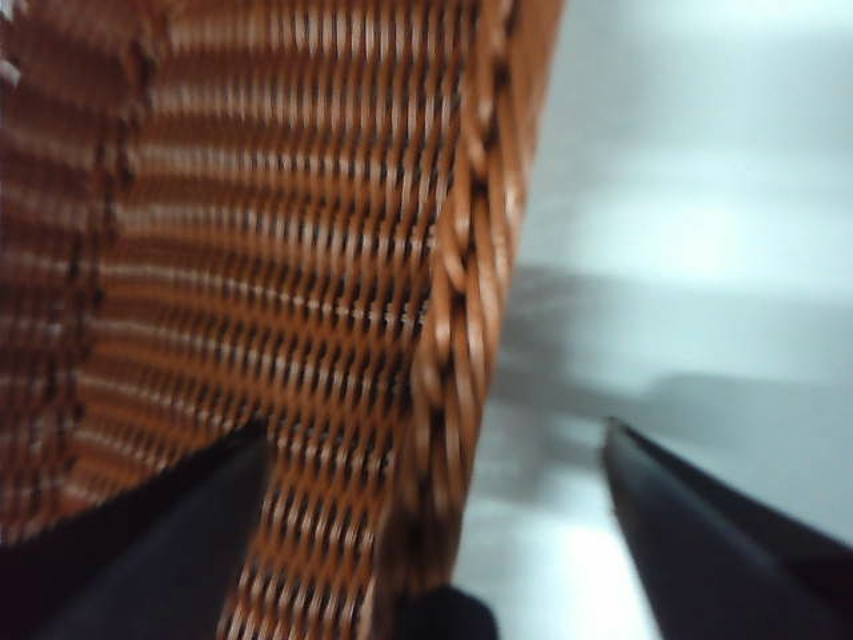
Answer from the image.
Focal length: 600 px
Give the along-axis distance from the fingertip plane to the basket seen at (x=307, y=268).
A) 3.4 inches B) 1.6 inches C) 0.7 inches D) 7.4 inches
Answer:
A
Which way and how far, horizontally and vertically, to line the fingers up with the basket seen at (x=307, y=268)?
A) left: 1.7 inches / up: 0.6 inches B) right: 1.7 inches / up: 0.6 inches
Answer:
A
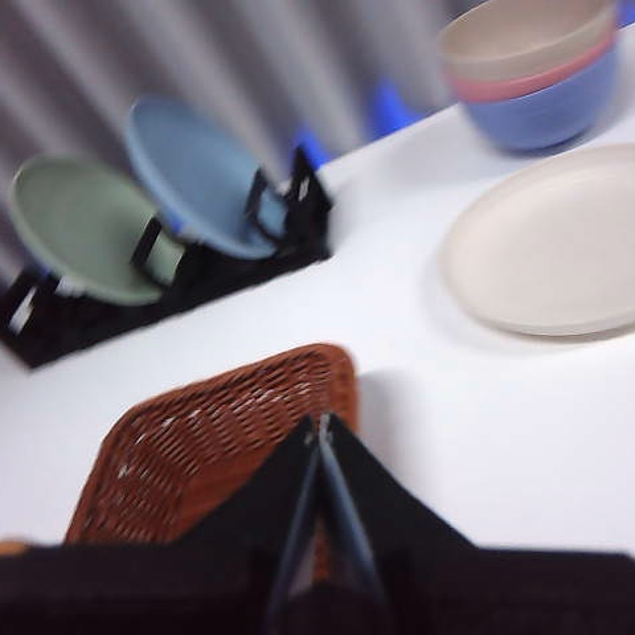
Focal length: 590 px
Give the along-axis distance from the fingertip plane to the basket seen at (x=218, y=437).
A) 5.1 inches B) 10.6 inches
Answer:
B
